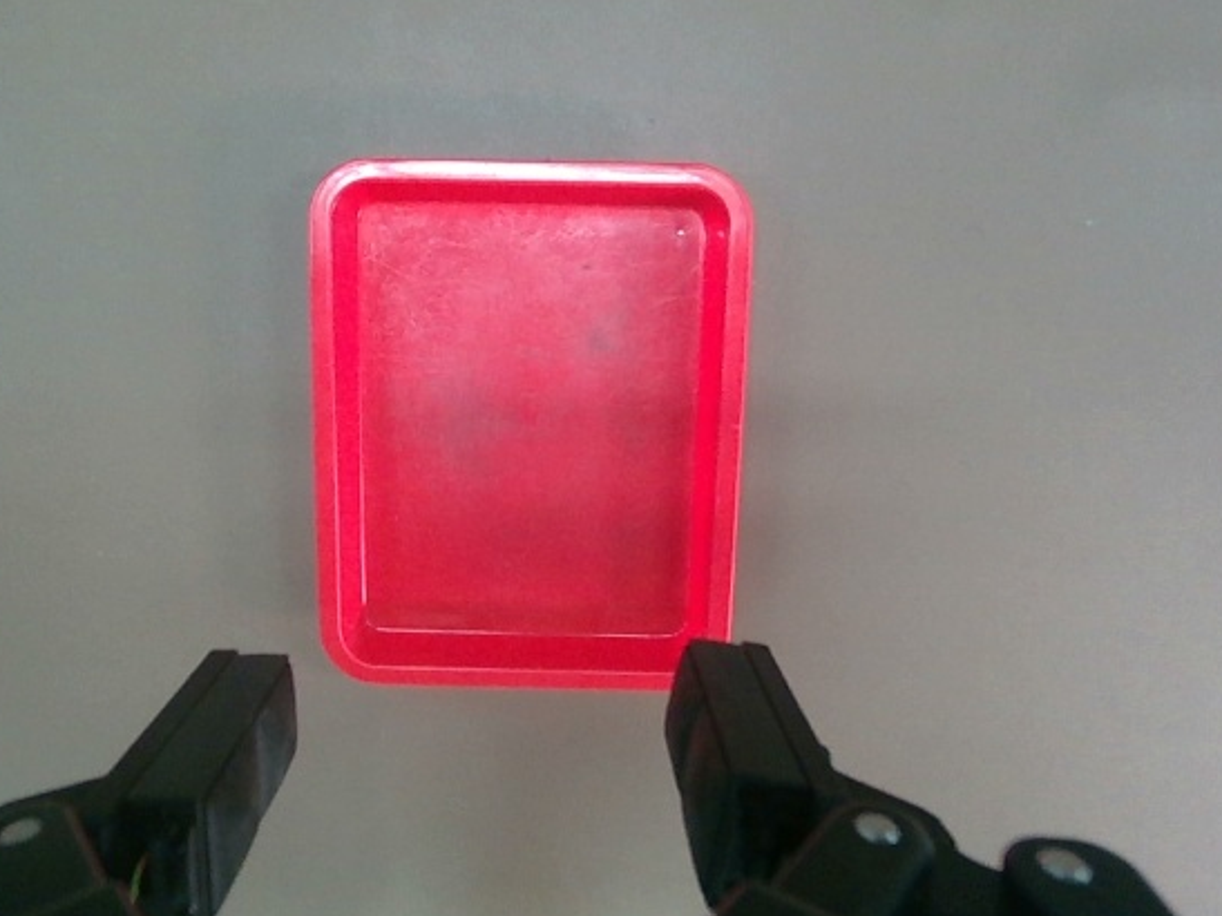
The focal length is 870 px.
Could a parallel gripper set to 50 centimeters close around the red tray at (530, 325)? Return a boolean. True
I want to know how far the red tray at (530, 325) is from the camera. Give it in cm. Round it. Around 55 centimeters.
